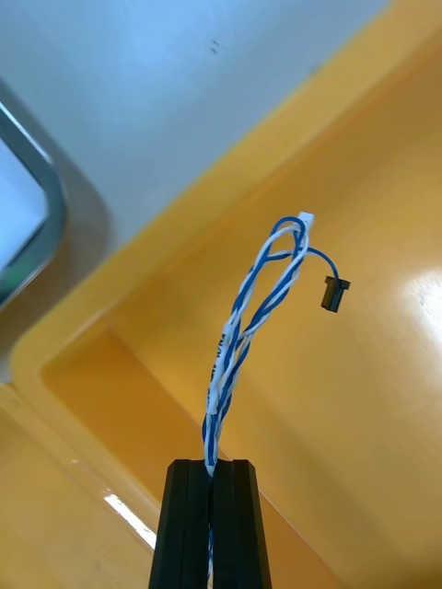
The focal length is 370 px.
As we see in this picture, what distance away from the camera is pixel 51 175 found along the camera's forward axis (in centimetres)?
17.6

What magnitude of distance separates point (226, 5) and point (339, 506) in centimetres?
30.3

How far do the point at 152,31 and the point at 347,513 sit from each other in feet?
1.03

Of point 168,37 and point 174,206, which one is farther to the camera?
point 168,37

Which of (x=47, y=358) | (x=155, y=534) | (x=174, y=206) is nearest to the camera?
(x=174, y=206)

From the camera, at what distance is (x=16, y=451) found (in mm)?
278

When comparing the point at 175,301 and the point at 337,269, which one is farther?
the point at 175,301

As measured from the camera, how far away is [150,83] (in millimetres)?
187

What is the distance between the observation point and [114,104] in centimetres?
19.2

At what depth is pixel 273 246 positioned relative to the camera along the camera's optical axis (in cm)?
19.9

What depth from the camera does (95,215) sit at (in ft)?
0.70

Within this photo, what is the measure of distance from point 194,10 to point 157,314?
0.16 m

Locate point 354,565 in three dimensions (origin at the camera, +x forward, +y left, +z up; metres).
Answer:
(0.259, -0.102, -0.196)

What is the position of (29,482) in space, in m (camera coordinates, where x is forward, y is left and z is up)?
(0.286, 0.147, -0.150)

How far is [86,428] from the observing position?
6.97 inches

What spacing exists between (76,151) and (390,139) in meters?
0.17

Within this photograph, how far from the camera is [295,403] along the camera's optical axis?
226 millimetres

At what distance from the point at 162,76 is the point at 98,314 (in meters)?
0.12

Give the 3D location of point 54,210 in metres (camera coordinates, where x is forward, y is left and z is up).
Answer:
(0.181, 0.079, 0.042)

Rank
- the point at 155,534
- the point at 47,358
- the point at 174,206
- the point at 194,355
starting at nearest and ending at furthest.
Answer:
the point at 174,206, the point at 47,358, the point at 155,534, the point at 194,355

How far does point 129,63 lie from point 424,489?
0.30 m

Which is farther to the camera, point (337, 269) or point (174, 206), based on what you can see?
point (337, 269)

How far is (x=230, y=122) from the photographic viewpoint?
186mm
